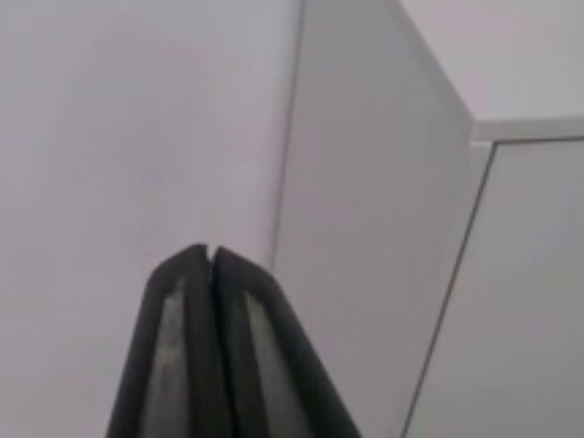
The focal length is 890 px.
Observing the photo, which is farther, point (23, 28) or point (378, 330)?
point (23, 28)

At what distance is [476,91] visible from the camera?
1.156 feet

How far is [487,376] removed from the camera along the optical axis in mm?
422

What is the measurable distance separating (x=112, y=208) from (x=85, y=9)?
158 millimetres

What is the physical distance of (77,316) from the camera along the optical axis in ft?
2.408

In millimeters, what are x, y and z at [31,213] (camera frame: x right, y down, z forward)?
(-198, -5, 659)

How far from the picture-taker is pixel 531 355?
1.375ft

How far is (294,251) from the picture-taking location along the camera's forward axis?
2.123 ft

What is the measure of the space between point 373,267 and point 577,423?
0.126 meters

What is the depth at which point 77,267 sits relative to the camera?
702 millimetres

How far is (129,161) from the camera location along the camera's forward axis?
2.127 ft

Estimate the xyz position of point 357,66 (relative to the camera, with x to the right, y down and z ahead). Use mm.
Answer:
(31, -77, 484)

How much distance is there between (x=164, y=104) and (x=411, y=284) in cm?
27.5

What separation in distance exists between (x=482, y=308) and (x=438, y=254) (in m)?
0.032

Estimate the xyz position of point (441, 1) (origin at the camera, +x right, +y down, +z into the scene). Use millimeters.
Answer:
(61, -91, 408)

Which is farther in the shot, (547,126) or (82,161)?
(82,161)

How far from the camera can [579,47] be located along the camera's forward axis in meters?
0.382

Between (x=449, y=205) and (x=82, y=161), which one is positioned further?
(x=82, y=161)

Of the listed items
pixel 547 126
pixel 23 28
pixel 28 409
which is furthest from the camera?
pixel 28 409

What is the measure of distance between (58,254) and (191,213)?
0.110 metres

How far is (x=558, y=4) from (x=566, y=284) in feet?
0.387

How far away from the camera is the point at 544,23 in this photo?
0.395m

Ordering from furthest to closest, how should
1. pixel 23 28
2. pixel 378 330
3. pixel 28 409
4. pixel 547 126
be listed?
pixel 28 409
pixel 23 28
pixel 378 330
pixel 547 126
